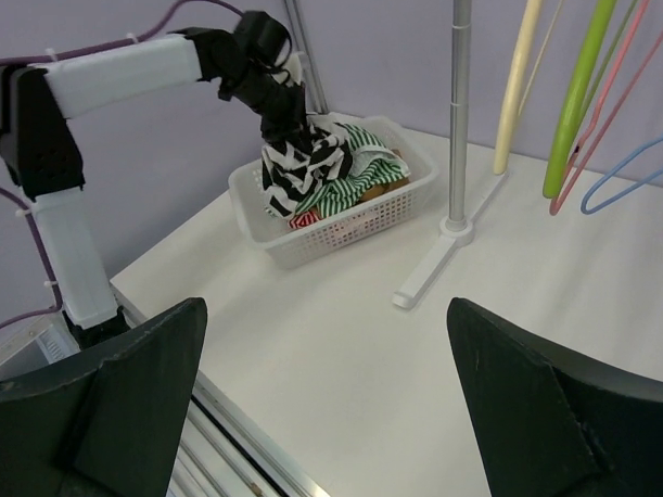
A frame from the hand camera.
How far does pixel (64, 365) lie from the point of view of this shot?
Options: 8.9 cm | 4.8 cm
8.9 cm
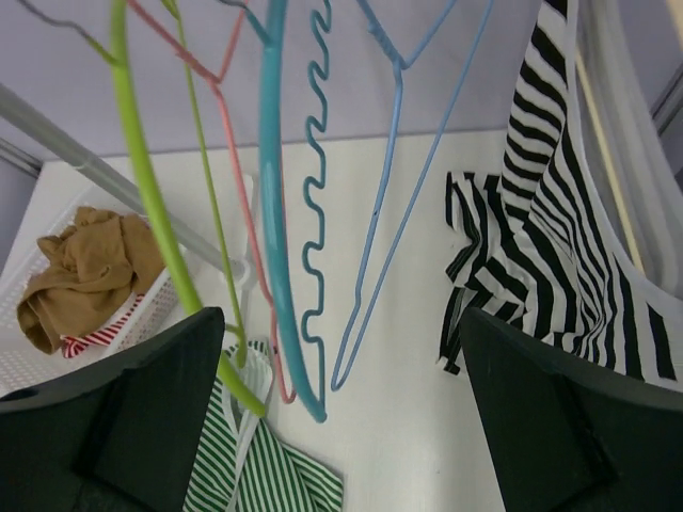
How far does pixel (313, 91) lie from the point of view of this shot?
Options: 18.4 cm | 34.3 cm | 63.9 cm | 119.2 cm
63.9 cm
